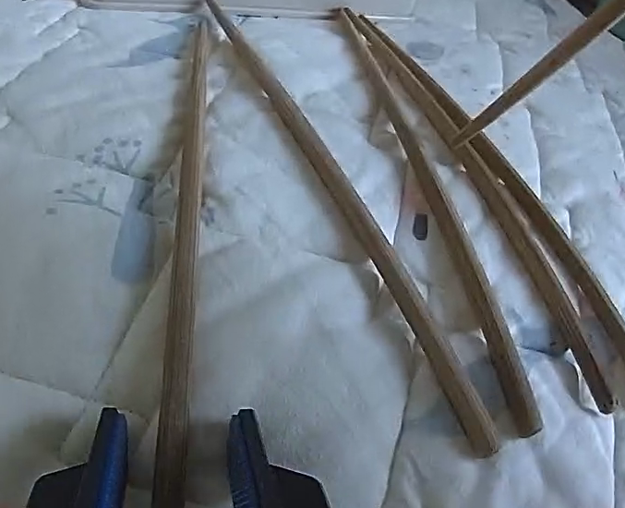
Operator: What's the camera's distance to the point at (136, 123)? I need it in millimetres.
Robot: It's roughly 189 millimetres from the lens.
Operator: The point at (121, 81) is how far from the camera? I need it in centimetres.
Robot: Roughly 20.6 centimetres.
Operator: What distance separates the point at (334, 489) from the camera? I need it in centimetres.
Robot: I'd say 12.3 centimetres.
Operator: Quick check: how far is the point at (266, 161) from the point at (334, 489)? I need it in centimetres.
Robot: ~11.1 centimetres
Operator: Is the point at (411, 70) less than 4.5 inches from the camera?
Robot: No.
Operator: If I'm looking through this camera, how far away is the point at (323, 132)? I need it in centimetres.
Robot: Somewhere near 21.2 centimetres.
